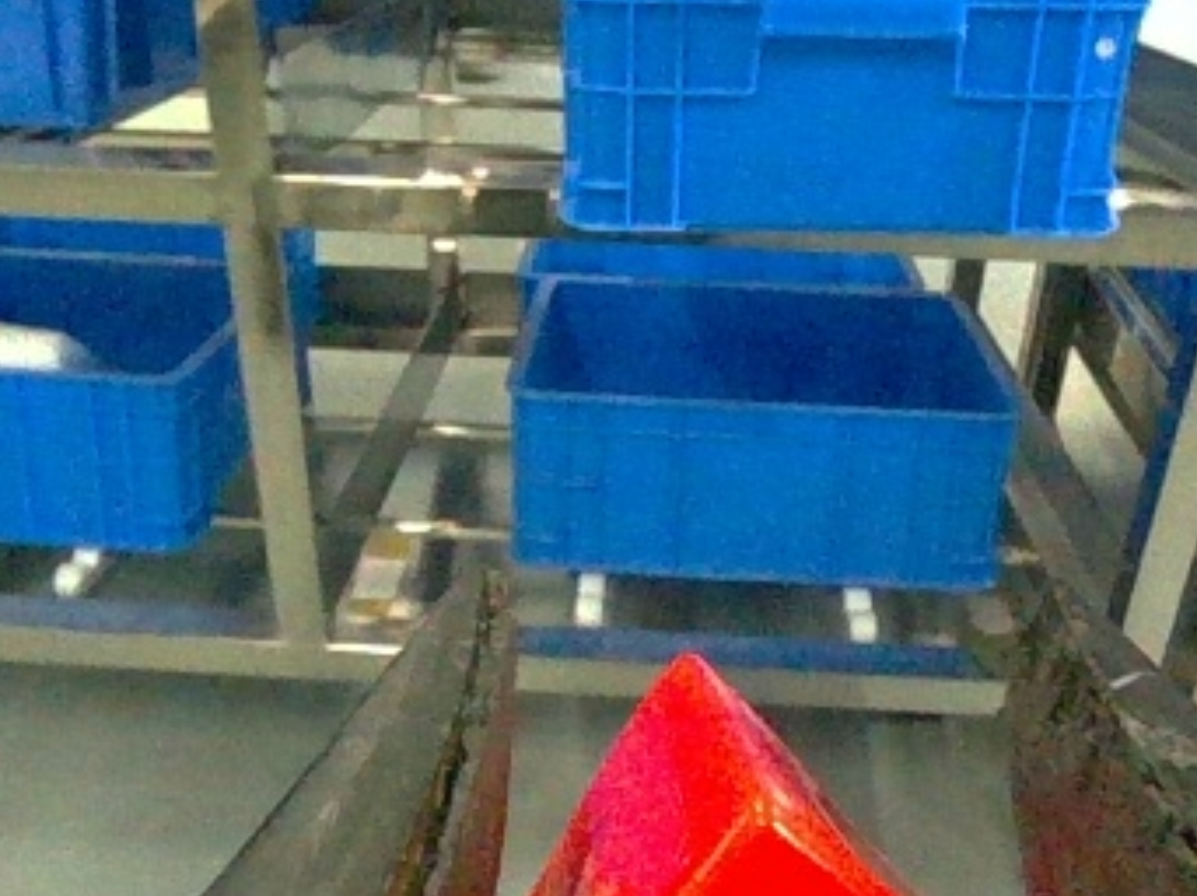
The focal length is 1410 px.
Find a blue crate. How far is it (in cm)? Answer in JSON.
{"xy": [789, 435], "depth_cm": 115.1}
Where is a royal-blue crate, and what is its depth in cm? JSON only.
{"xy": [106, 460], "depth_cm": 118.2}
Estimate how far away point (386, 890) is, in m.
0.068
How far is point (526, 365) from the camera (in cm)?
121.4
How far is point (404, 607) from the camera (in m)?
1.366
